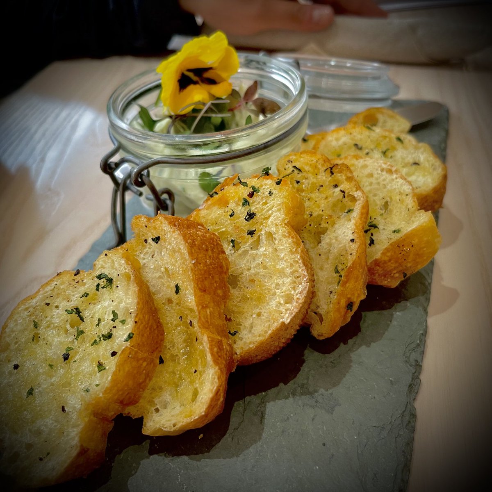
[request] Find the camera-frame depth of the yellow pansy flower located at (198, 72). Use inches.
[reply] 10.7
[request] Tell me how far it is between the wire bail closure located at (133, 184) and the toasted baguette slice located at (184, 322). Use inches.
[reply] 2.8
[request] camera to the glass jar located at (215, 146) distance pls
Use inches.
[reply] 9.8
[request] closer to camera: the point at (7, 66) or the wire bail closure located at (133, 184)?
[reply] wire bail closure located at (133, 184)
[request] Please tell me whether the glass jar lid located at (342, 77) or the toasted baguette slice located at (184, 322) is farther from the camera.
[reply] glass jar lid
